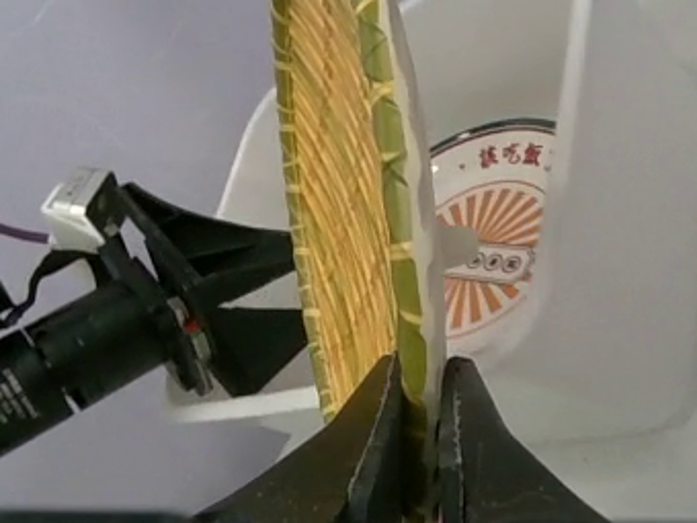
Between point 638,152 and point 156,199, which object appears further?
point 156,199

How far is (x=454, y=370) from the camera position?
0.132m

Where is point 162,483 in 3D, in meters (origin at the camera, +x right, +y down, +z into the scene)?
(-0.166, 0.201, 0.748)

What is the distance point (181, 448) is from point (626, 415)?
46.9 centimetres

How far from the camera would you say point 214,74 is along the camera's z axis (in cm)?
66.4

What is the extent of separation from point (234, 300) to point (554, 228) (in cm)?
19.4

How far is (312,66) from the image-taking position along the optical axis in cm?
23.2

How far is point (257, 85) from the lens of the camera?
2.229 feet

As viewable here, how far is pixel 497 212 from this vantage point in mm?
506

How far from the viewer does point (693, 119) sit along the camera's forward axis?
451 mm

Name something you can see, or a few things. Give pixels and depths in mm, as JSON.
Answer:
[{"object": "round yellow woven-look plate", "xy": [343, 134], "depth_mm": 213}]

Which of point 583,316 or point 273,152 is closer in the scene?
point 583,316

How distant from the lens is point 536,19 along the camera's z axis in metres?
0.485

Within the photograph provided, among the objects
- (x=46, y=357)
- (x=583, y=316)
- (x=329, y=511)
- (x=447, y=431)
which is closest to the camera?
(x=329, y=511)

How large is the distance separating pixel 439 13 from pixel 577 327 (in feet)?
0.847

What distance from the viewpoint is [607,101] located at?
365 mm

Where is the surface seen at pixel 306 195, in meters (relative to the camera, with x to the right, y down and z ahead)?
(-0.012, -0.020, 0.254)

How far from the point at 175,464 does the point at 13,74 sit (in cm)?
35.4
